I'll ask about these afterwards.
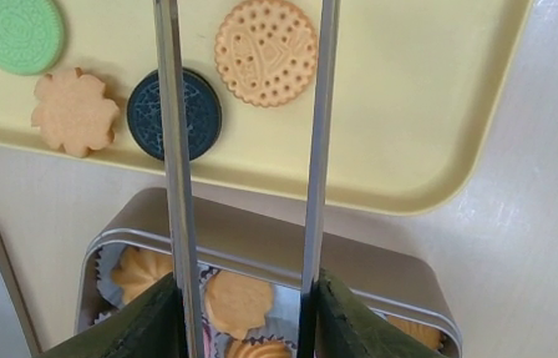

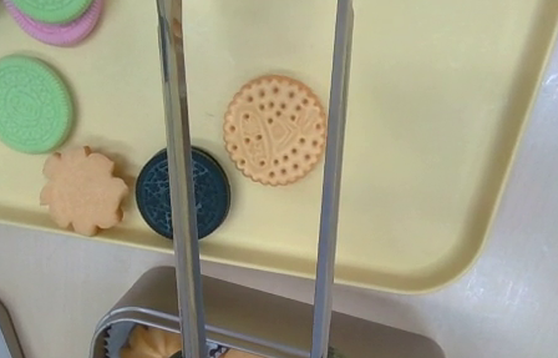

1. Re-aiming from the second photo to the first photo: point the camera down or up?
down
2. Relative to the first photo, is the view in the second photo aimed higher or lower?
higher
